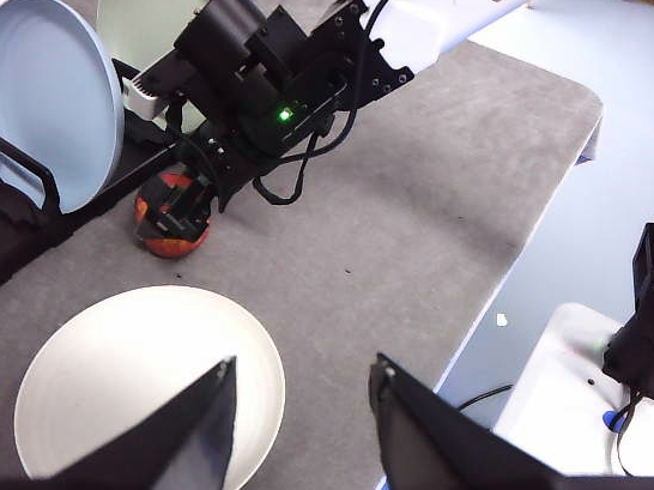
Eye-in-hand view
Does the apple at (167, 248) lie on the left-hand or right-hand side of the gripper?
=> Left
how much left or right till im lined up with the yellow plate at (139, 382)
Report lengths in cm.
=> Left 13.7 centimetres
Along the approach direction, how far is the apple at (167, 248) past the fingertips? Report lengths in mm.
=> 386 millimetres
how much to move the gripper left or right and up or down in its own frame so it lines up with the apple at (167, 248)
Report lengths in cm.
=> Left 13.2 centimetres, then down 9.7 centimetres
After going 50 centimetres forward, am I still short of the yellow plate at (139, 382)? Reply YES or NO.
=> NO
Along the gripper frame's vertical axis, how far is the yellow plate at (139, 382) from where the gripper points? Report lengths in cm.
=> Down 17.8 centimetres
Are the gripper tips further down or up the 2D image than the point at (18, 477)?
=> Up
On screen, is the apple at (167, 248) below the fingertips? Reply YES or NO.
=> NO
